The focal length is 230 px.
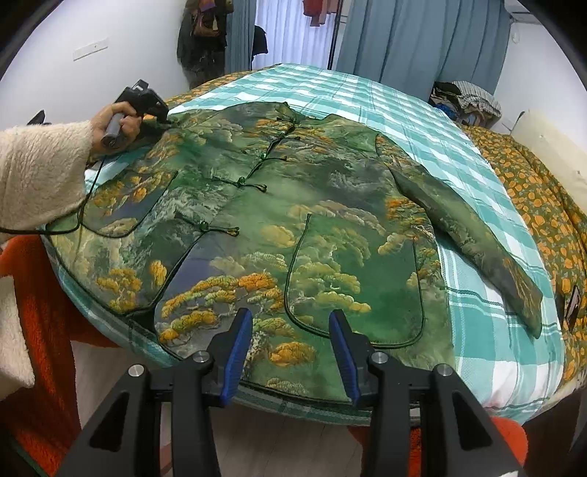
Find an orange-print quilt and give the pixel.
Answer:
(542, 205)

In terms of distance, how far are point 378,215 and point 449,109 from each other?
224.2 cm

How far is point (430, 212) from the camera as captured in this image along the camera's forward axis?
285 mm

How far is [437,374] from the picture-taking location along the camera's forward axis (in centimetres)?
6.2

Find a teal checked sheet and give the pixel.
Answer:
(484, 330)

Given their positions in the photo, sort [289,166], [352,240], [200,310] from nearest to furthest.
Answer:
[200,310] < [352,240] < [289,166]

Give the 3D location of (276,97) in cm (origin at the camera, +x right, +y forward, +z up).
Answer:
(-4.7, 63.0, 51.3)

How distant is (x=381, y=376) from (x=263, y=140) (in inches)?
15.89

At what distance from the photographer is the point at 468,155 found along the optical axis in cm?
62.1

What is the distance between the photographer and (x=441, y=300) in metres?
0.193

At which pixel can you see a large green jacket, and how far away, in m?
[278, 205], 0.255 m

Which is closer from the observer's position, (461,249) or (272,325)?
(272,325)

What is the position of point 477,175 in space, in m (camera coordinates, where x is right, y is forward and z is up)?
(0.620, 0.520, 0.250)

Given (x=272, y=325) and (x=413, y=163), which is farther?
(x=413, y=163)

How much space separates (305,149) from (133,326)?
14.45 inches

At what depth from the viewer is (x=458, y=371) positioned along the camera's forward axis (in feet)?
0.546

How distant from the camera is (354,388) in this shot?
0.223ft

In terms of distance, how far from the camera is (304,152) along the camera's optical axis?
0.363m

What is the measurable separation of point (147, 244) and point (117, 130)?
0.958ft

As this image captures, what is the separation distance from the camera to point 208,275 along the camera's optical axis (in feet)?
0.606
